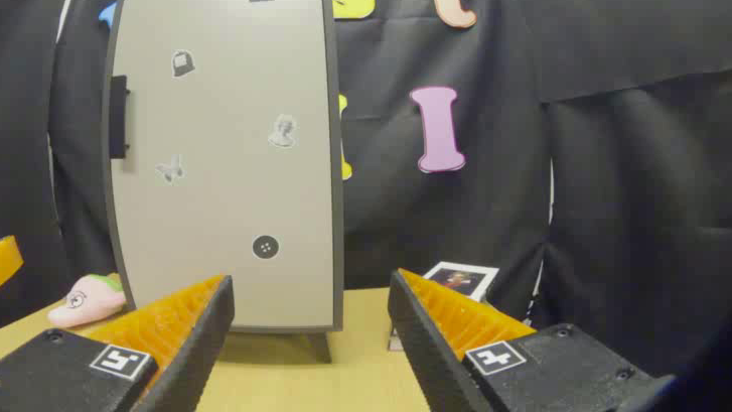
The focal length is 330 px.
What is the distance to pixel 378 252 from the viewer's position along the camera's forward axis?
1051mm

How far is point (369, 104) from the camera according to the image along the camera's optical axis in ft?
3.065

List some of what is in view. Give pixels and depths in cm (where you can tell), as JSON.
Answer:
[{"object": "wooden table", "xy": [301, 408]}, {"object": "book", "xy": [459, 279], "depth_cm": 80.4}, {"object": "cabinet", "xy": [229, 135], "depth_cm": 43.2}]

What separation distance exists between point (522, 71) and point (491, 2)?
0.285 metres

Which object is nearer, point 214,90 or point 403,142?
point 214,90

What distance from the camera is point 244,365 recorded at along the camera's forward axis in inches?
24.39

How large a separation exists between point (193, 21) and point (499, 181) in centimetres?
98.3

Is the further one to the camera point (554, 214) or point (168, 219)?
point (554, 214)

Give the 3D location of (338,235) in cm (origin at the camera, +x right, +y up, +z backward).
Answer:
(-4.1, -5.2, -49.7)

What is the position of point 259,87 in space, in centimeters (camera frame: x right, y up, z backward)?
(-15.3, 19.6, -42.1)

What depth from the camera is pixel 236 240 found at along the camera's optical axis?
476 millimetres

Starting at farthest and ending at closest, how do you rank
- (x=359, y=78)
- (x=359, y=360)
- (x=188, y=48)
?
(x=359, y=78) > (x=359, y=360) > (x=188, y=48)

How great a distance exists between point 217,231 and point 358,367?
46.8 cm

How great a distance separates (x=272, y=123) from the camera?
43.7 centimetres

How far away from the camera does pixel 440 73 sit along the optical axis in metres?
0.909

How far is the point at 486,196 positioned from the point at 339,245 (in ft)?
2.250

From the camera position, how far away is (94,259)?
889 millimetres

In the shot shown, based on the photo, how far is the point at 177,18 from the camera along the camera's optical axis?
0.372 meters
